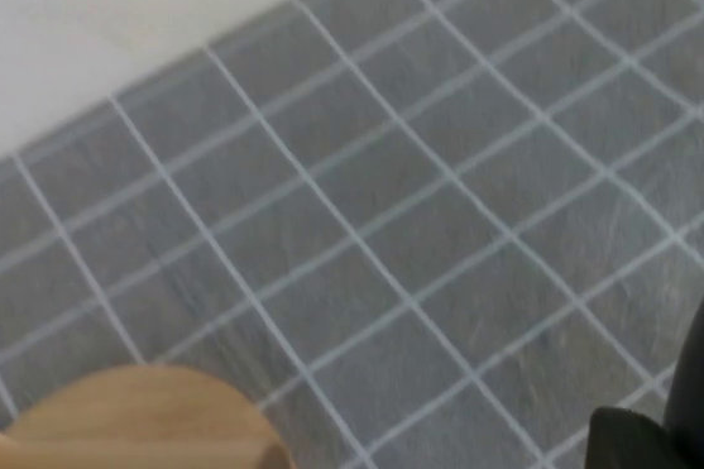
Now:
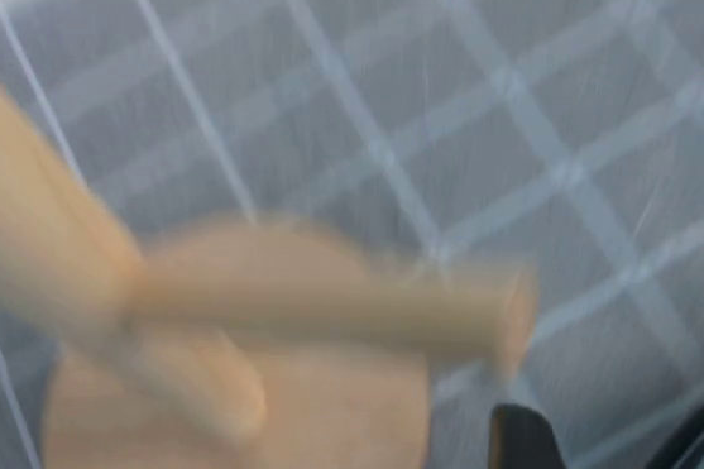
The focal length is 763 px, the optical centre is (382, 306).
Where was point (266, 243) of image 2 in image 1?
[148, 385]
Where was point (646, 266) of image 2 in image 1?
[480, 374]
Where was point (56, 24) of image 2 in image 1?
out of view
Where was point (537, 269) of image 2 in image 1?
[390, 385]
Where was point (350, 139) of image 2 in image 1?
[223, 282]
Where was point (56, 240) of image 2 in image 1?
out of view
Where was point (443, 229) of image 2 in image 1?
[308, 356]
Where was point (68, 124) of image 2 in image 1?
out of view
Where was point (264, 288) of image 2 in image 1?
out of view
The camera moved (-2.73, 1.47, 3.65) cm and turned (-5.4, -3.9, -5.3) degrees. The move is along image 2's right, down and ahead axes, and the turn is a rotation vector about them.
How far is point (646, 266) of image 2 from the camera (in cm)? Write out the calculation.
Match in image 1: (480, 374)
Lens distortion: small
Corrected for the turn = (480, 374) rotated by (5.4, 3.9, 5.3) degrees = (529, 314)
Shift in x = 529 - 646 = -117 px
Pixels from centre = 529 - 382 = 147 px
Depth = (focal length · move right - pixels from centre · move ahead) / shift = (763 · (-2.73) - 147 · 3.65) / (-117) = (-2082.99 - 536.55) / (-117) = -2619.54 / (-117) = 22.4 cm
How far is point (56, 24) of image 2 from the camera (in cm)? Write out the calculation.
Match in image 1: out of view, so can't triangulate
Depth by eye ≈ 27.8 cm
